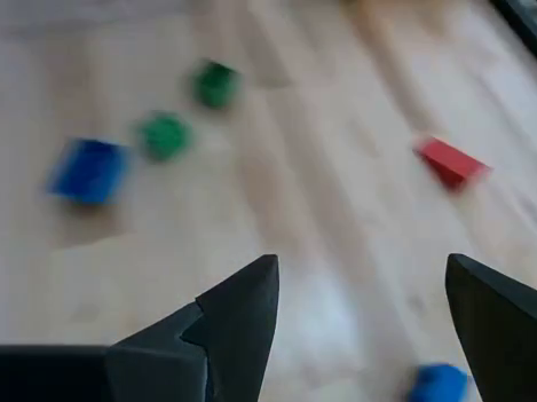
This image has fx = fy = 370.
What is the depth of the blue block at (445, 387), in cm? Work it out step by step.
Actual size ≈ 3.7 cm
Opposite edges: (412, 387), (466, 387)
Size in the image = 466 − 412 = 54 px
Depth = focal length × actual size / size in the image = 370 × 3.7 / 54 = 25.4 cm
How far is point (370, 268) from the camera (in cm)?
29.7
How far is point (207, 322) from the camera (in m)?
0.067
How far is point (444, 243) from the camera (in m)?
0.321
